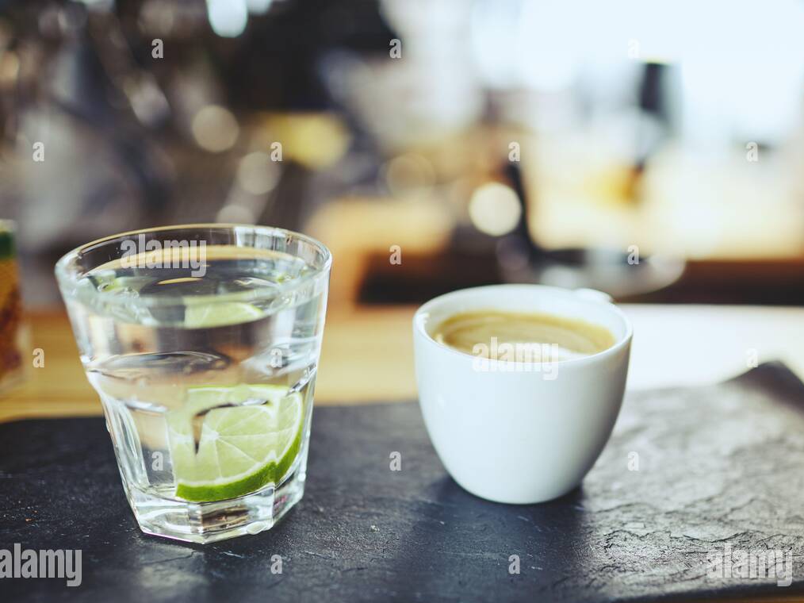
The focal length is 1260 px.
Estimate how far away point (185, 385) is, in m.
0.360
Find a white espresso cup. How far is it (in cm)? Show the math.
Location: (519, 397)
Edges: (452, 474), (608, 296)
Span in the image = √((608 − 452)² + (474 − 296)²) = 237 px
Physical span ≈ 7.4 cm
Distance = focal length × physical span / span in the image = 1260 × 7.4 / 237 = 39.3 cm
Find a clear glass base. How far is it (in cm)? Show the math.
Location: (216, 512)
Edges: (138, 522), (299, 500)
Span in the image = √((299 − 138)² + (522 − 500)²) = 162 px
Physical span ≈ 4.9 cm
Distance = focal length × physical span / span in the image = 1260 × 4.9 / 162 = 38.1 cm
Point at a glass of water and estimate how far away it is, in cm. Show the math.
Location: (202, 370)
Edges: (184, 227), (227, 537)
Span in the image = √((227 − 184)² + (537 − 227)²) = 313 px
Physical span ≈ 9.3 cm
Distance = focal length × physical span / span in the image = 1260 × 9.3 / 313 = 37.4 cm
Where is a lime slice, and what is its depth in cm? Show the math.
Location: (234, 439)
Edges: (174, 469), (303, 407)
Span in the image = √((303 − 174)² + (469 − 407)²) = 143 px
Physical span ≈ 4.3 cm
Distance = focal length × physical span / span in the image = 1260 × 4.3 / 143 = 37.9 cm
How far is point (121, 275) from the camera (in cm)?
38.8
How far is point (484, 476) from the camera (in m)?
0.402
